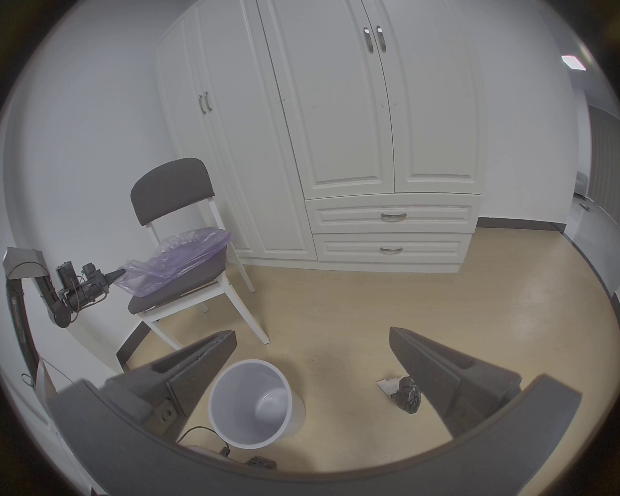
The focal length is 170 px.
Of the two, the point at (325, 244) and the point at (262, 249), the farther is the point at (262, 249).
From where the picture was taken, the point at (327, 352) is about 593 millimeters away.
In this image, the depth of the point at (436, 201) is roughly 576 millimeters.
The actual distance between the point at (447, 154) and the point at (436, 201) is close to 195 millimeters.
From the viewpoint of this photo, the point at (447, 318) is 562 millimeters away.
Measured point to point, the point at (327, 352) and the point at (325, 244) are 520 millimeters apart.
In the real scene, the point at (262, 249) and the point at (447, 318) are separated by 1066 millimeters, point to point.
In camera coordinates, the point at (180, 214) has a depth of 1079 millimeters.
